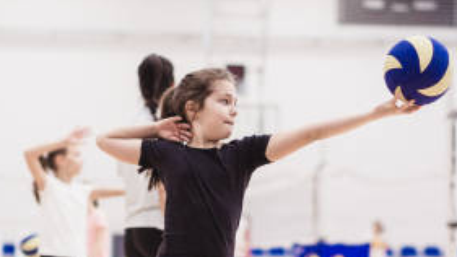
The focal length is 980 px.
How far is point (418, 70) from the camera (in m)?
2.816
